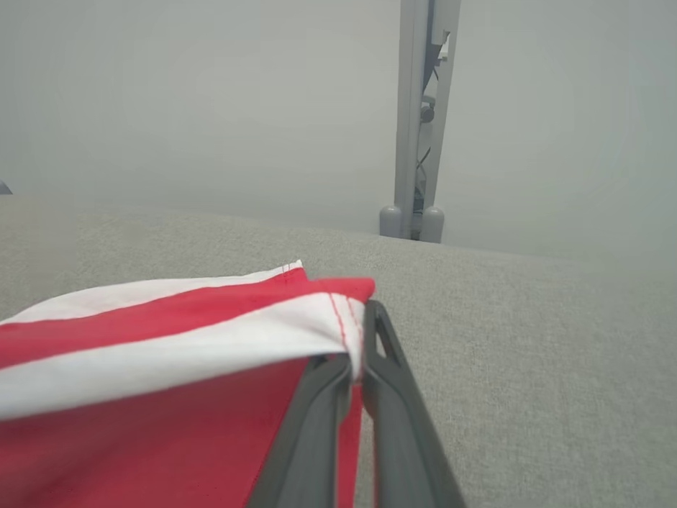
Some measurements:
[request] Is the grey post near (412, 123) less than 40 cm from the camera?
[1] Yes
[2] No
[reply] 2
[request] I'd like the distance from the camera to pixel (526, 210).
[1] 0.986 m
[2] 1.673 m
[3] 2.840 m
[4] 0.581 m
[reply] 4
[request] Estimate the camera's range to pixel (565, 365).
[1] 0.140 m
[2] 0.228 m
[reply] 2
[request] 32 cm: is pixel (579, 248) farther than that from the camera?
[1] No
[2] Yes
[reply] 2
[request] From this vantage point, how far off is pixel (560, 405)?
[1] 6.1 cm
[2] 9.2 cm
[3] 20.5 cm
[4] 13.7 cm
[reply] 3
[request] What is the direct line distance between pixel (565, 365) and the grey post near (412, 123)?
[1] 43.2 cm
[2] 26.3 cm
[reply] 1
